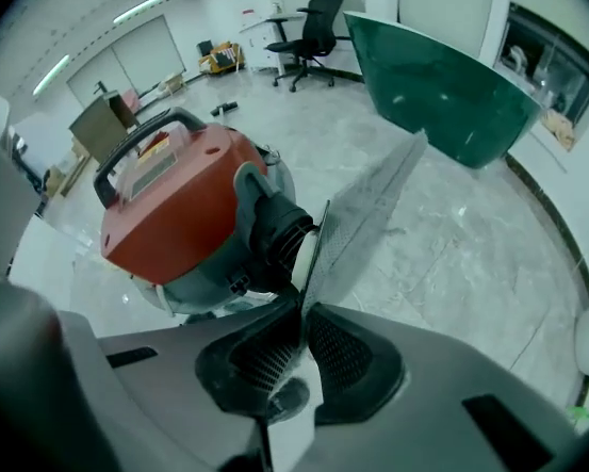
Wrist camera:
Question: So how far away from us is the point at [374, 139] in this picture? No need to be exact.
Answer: 75 centimetres

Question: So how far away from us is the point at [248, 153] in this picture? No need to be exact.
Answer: 16 centimetres

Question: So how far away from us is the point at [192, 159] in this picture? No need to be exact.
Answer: 12 centimetres

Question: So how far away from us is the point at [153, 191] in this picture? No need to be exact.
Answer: 11 centimetres

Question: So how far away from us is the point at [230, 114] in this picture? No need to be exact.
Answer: 114 centimetres

